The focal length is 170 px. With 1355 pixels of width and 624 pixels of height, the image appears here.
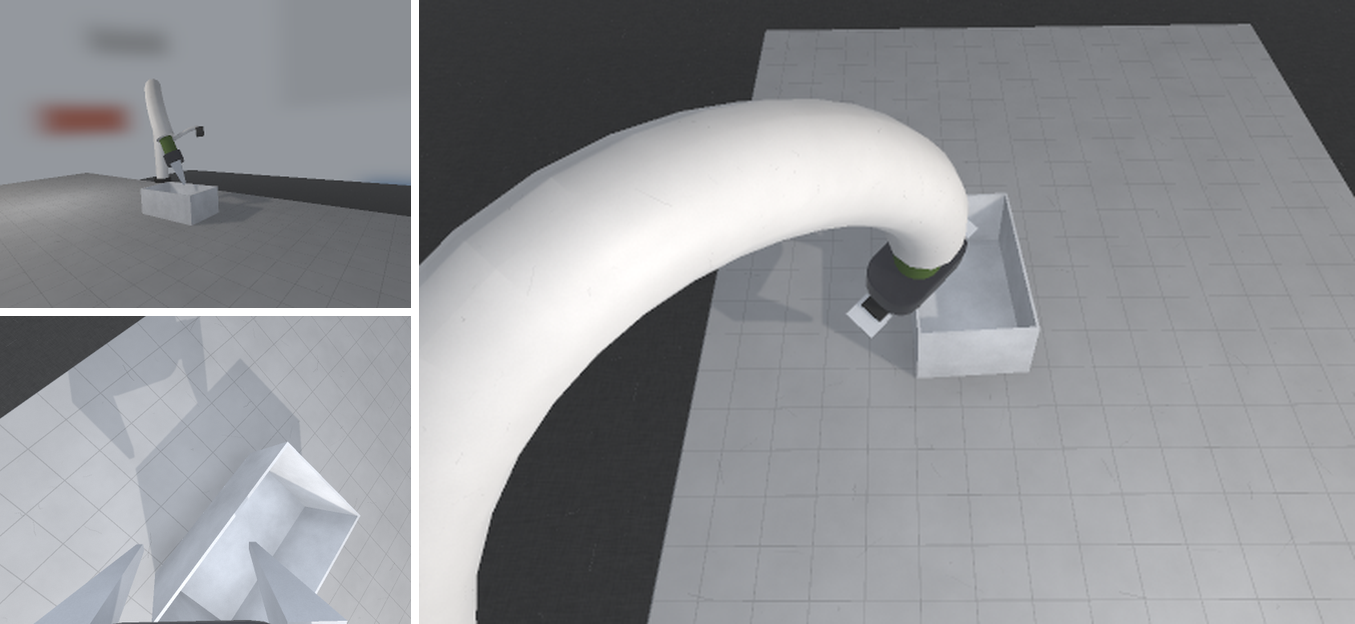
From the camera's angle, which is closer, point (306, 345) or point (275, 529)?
point (275, 529)

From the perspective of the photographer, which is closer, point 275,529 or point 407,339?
point 275,529

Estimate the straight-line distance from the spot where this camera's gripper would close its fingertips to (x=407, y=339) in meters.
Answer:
0.555

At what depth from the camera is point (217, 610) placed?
0.721 feet

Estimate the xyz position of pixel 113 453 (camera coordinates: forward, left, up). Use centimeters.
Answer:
(20.4, 10.7, 1.9)

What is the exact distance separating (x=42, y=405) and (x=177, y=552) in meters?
0.219

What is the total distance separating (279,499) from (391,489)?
0.766 feet

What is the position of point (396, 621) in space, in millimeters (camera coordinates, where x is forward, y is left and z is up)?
(295, -324, -256)

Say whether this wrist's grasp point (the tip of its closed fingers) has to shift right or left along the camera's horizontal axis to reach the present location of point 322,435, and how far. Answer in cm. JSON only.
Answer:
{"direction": "right", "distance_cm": 19.7}

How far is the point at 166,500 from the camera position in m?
0.215

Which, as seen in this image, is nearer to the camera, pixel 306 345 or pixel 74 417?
pixel 74 417

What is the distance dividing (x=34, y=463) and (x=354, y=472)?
0.444 m

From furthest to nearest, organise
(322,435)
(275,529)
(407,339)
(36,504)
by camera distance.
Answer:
(407,339)
(322,435)
(275,529)
(36,504)

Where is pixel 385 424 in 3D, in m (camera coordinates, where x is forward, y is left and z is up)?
(0.316, -0.326, 0.082)

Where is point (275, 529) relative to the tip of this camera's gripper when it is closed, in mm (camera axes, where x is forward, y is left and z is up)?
(91, -107, -16)

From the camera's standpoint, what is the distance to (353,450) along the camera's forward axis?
0.294m

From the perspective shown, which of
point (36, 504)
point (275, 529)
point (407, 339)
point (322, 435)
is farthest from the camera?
point (407, 339)

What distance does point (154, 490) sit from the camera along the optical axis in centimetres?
21.2

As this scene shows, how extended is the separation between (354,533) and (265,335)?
13.54 inches

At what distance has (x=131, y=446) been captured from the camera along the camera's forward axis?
0.686 ft

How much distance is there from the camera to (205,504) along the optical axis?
22.7 cm

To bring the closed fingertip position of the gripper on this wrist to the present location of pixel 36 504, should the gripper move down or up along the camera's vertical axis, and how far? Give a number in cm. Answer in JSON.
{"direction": "up", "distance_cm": 3.2}

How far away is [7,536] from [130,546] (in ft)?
0.384

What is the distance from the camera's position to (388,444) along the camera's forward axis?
0.315m

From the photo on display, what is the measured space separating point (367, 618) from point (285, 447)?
1.096ft

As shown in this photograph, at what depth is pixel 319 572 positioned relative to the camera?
181 millimetres

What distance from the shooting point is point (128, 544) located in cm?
20.2
